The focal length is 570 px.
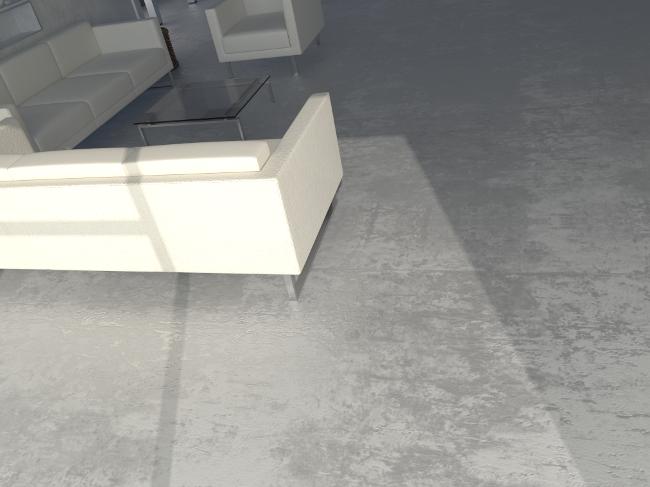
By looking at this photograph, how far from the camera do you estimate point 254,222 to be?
214 centimetres

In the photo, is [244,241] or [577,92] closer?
[244,241]

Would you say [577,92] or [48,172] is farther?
[577,92]

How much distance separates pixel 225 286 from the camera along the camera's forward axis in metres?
2.53

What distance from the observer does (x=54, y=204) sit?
2.34 metres

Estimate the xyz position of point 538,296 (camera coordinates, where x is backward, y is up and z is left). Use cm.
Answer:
(-214, -20, -80)

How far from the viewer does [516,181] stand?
9.25ft

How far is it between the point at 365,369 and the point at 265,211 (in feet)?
2.21

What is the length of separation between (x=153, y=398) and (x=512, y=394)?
4.09 ft

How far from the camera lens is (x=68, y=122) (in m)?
3.76

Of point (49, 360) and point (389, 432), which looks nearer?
point (389, 432)

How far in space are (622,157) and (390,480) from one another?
2.08m

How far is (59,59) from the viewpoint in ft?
14.8

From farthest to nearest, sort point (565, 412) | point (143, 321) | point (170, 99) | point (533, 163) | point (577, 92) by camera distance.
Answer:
point (170, 99)
point (577, 92)
point (533, 163)
point (143, 321)
point (565, 412)

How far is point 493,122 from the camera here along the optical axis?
339cm

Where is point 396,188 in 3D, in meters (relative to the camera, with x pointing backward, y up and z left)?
(-2.96, 0.29, -0.37)

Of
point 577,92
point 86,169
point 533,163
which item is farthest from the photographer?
point 577,92

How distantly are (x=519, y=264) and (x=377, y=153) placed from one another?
1280 millimetres

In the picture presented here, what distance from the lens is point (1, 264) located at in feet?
8.75

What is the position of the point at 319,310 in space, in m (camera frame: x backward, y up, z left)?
(-2.29, -0.27, 0.02)

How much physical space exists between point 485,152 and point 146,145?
7.69 ft

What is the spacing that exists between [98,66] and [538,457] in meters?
4.32

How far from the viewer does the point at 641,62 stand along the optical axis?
3721 mm
